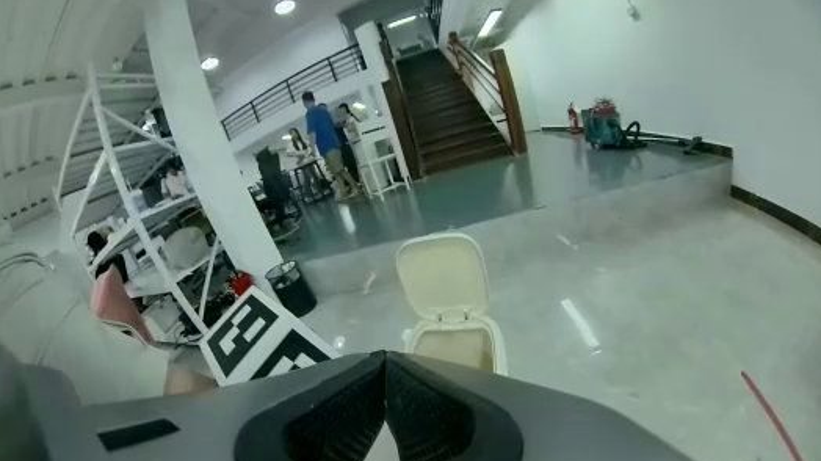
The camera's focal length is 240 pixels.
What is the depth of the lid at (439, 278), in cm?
53.4
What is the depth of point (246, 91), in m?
6.130
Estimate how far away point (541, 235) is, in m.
1.200
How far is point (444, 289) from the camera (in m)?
0.516
